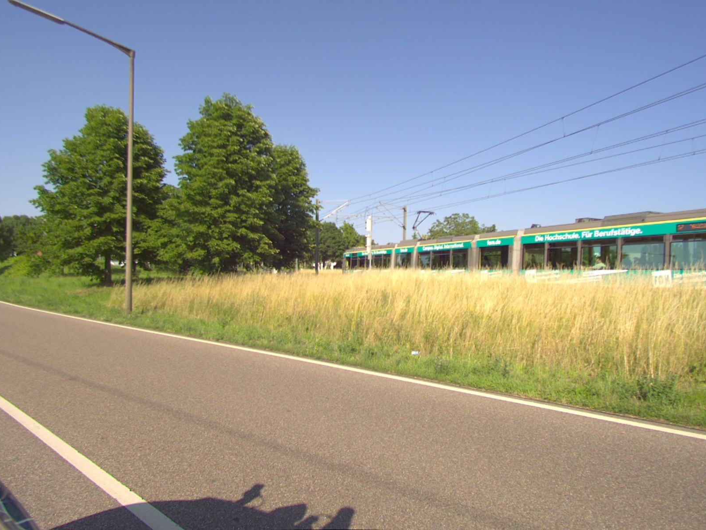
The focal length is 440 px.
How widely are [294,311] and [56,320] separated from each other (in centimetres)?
845

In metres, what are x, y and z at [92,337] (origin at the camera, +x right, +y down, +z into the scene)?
(-5.98, 1.61, 9.90)

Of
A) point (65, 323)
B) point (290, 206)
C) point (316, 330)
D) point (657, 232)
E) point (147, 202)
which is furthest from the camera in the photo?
point (290, 206)

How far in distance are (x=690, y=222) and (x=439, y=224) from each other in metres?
65.5

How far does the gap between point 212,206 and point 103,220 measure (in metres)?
6.56

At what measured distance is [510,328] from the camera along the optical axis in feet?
26.9

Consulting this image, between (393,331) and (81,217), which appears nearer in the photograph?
(393,331)

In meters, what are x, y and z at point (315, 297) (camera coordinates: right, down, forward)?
(-1.08, 0.92, 12.67)

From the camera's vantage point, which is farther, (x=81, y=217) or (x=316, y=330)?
(x=81, y=217)

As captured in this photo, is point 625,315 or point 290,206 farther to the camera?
point 290,206

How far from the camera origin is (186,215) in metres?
22.6

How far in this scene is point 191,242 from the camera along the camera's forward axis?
23.3 meters

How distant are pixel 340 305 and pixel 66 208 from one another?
20.6 meters

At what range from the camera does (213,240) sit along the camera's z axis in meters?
22.6

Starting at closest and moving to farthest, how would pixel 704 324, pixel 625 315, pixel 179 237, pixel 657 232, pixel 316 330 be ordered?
pixel 704 324 → pixel 625 315 → pixel 316 330 → pixel 657 232 → pixel 179 237

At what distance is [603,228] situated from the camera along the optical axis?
1838 cm

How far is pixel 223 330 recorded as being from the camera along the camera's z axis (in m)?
10.2

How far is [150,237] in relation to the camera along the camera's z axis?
83.8ft

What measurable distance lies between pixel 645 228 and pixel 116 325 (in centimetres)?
1842

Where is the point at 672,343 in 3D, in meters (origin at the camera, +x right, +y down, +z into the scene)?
(4.10, 0.98, 5.81)

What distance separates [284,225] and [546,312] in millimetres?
23237

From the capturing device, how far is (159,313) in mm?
14315

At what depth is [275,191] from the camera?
26815 mm
